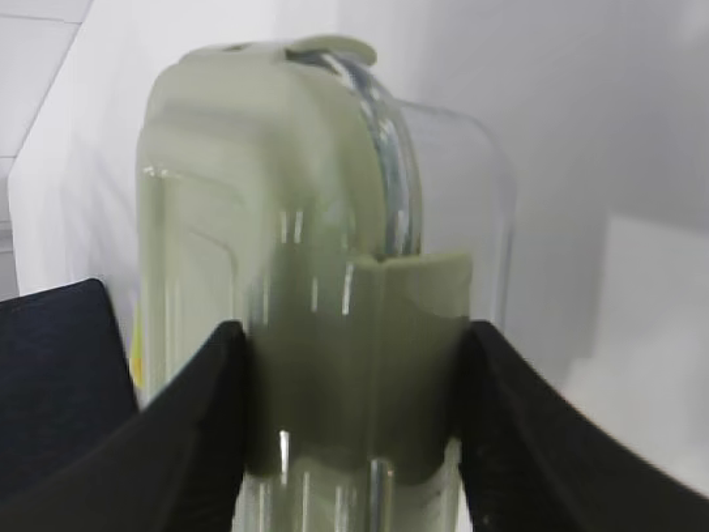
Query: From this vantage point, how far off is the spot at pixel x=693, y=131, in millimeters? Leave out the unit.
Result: 136
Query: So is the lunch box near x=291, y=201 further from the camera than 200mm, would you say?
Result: No.
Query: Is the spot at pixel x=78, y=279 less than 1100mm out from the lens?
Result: Yes.
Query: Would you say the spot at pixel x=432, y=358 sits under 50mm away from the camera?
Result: No.
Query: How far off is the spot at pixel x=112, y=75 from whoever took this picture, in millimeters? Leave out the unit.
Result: 486
